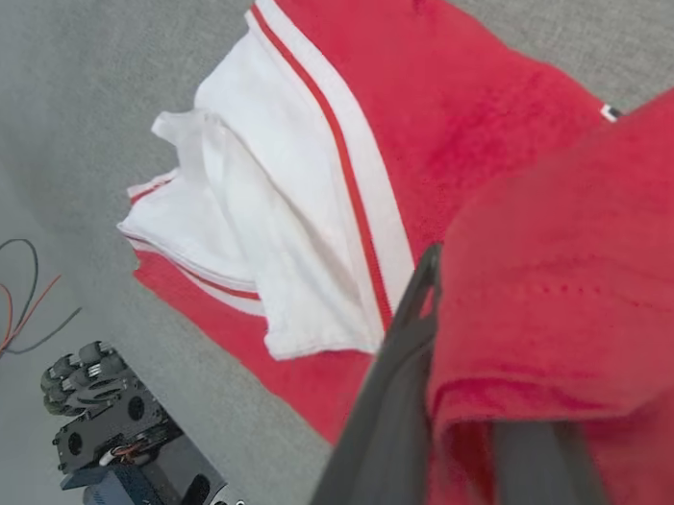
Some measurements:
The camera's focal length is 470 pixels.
1. camera to the spot at pixel (x=186, y=307) longer than camera to the spot at pixel (x=21, y=61)?
Nope.
2. Depth of the spot at pixel (x=229, y=184) from the viewer?
190 mm.
3. If I'm looking through this camera, how far away is the spot at pixel (x=298, y=416)?
212 mm.
